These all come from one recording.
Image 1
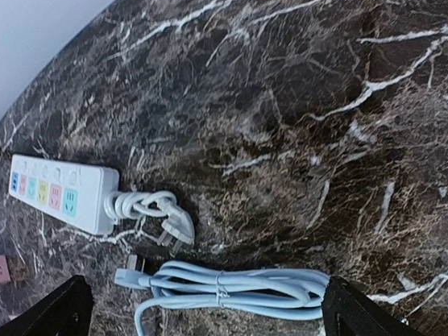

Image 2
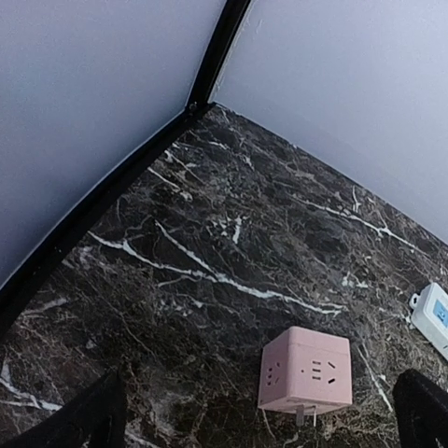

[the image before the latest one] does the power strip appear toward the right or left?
left
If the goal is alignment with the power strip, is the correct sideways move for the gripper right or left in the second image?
right
